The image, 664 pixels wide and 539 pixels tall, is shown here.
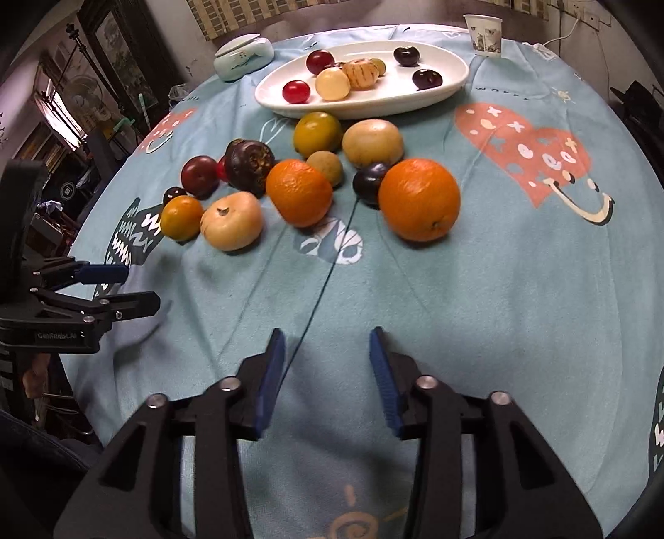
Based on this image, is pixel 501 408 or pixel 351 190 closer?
pixel 501 408

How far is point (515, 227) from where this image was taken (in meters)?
0.130

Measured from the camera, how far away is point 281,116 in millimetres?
248

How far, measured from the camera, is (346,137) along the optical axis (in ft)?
0.544

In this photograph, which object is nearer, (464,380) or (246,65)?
(464,380)

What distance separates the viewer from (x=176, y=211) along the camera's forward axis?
174mm

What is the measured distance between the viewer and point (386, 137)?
0.505 ft

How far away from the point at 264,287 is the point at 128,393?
0.492ft

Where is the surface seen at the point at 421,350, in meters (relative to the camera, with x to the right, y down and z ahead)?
(0.046, 0.040, 0.116)

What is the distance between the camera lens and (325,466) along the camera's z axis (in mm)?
98

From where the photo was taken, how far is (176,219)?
174 mm

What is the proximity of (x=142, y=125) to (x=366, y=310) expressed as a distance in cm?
202.8

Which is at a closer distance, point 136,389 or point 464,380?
point 464,380

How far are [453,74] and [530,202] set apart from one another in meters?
0.189

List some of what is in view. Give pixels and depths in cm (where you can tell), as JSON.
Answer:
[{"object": "pale lidded jar", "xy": [243, 57]}, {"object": "pink smiley heart", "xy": [535, 162], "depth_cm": 14.6}, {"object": "white plate", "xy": [452, 81]}, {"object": "pale spotted fruit", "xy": [232, 220], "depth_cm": 15.5}, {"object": "paper cup", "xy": [483, 29]}, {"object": "yellow-orange fruit", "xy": [181, 218], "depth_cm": 17.5}]

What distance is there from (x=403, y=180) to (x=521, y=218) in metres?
0.092

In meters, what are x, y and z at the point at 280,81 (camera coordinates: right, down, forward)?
(-0.065, -0.258, 0.274)

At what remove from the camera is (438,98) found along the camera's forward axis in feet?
0.566
